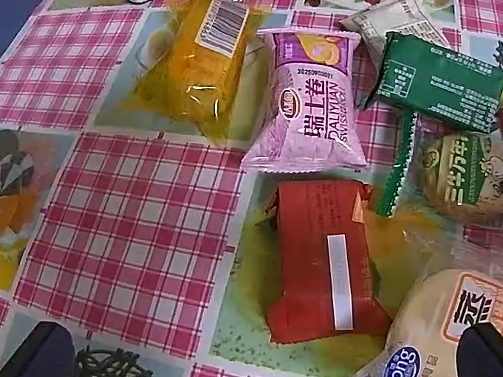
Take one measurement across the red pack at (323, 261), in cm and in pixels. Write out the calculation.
True size ≈ 7.5 cm
Opposite edges: (317, 180), (329, 336)
Apparent size = √((329 - 317)² + (336 - 180)²) = 156 px
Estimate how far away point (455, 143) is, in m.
0.225
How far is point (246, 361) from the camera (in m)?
0.210
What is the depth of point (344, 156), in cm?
23.1
